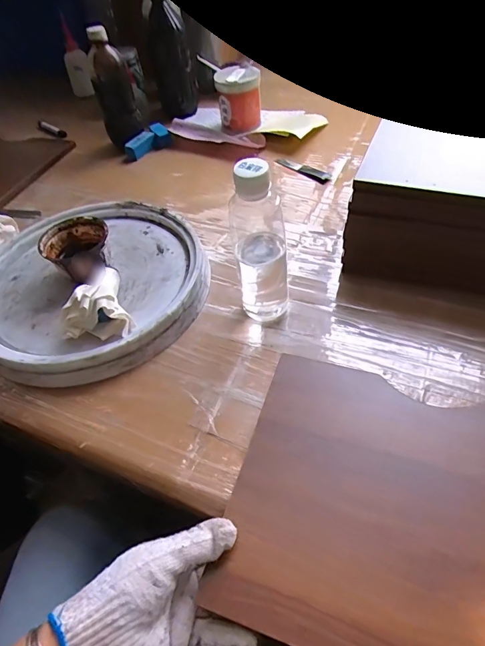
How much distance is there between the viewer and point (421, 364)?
1.411ft

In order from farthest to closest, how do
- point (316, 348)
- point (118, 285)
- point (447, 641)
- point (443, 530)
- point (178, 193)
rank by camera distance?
point (178, 193) > point (118, 285) > point (316, 348) > point (443, 530) > point (447, 641)

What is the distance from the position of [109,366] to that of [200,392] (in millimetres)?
102

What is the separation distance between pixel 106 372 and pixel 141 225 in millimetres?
247

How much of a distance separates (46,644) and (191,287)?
1.115 ft

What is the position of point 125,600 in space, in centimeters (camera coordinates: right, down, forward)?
(-7.7, 18.4, 27.3)

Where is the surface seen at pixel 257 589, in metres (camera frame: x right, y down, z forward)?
(0.011, 0.199, 0.309)

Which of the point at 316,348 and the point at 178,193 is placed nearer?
the point at 316,348

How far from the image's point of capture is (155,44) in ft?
2.668

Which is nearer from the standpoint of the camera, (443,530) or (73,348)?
(443,530)

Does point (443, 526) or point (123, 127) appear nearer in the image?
point (443, 526)

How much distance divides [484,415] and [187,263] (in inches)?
14.54

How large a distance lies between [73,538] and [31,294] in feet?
0.975

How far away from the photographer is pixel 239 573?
313mm

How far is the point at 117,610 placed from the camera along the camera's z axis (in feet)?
0.888

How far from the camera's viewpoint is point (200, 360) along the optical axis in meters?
0.457

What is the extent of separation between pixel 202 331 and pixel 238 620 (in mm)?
281

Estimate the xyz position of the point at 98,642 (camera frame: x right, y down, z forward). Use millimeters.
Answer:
(-92, 203, 263)

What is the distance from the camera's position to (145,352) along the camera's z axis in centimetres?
45.2

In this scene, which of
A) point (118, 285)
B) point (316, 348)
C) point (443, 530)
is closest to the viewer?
point (443, 530)

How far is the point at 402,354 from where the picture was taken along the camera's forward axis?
1.447 ft

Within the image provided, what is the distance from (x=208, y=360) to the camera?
18.02 inches

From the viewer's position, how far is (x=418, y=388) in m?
0.410
